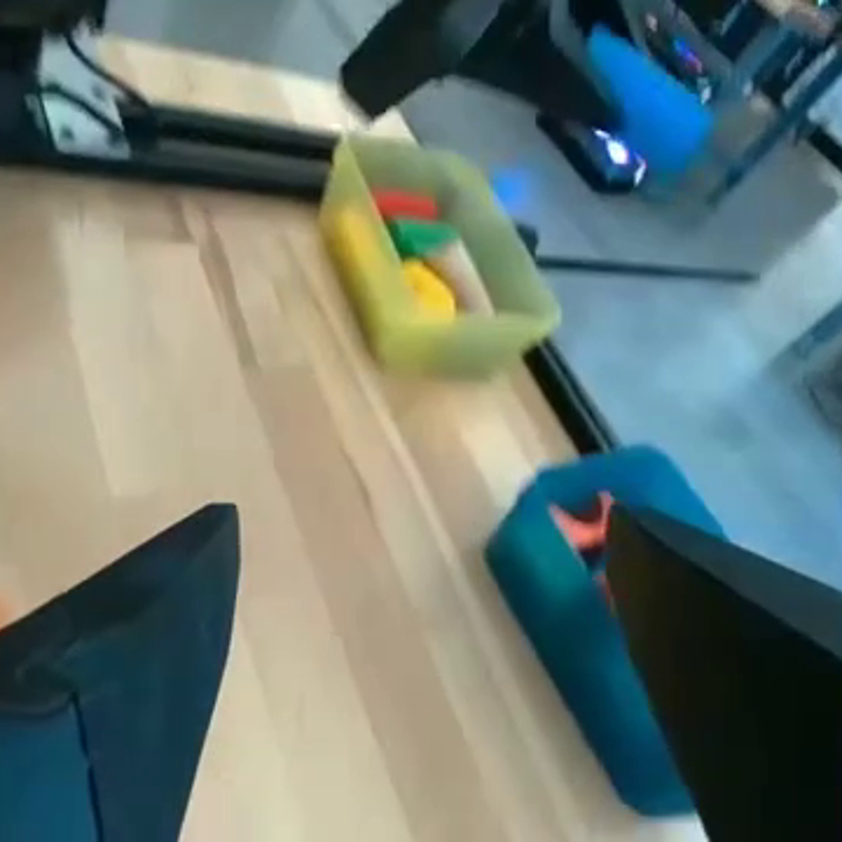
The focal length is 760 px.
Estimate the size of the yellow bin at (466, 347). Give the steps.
Physical size: about 20.4 cm
Opposite edges: (369, 138), (488, 375)
Size in pixels = sqrt((488 - 369)^2 + (375 - 138)^2) = 265 px
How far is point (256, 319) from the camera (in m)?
0.495
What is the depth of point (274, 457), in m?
0.431
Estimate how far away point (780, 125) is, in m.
3.291
